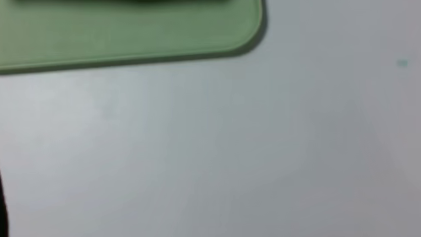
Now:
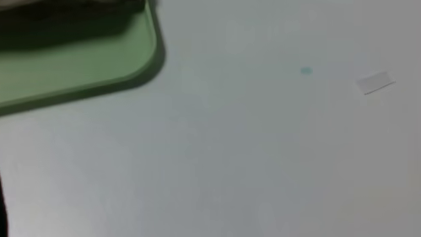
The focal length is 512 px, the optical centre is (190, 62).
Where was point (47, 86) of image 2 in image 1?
[155, 43]
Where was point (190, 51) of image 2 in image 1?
[292, 26]
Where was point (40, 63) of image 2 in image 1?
[150, 18]
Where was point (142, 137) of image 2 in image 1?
[238, 107]
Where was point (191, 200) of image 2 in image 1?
[276, 172]
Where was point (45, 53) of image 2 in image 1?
[154, 8]
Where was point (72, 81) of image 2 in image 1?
[179, 42]
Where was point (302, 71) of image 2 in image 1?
[398, 63]
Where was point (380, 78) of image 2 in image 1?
out of view
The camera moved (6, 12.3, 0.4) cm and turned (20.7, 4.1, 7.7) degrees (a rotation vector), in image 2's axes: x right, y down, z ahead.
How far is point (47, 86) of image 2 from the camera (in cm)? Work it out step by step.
In image 1: (155, 43)
Lens distortion: small
With the camera's turn undone = (155, 43) rotated by (-20.7, -4.1, -7.7) degrees = (125, 242)
Shift in y = 242 − 86 = 156 px
Pixels from centre = 242 − 62 = 180 px
Depth = (focal length × move down − pixels from centre × move ahead) ÷ shift = (512 × 12.3 − 180 × 0.4) ÷ 156 = (6297.6 − 72) ÷ 156 = 6225.6 ÷ 156 = 39.9 cm
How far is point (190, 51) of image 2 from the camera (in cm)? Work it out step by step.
In image 1: (292, 26)
Lens distortion: small
With the camera's turn undone = (292, 26) rotated by (-20.7, -4.1, -7.7) degrees = (264, 203)
Shift in y = 203 − 51 = 152 px
Pixels from centre = 203 − 62 = 141 px
Depth = (focal length × move down − pixels from centre × move ahead) ÷ shift = (512 × 12.3 − 141 × 0.4) ÷ 152 = (6297.6 − 56.4) ÷ 152 = 6241.2 ÷ 152 = 41.1 cm
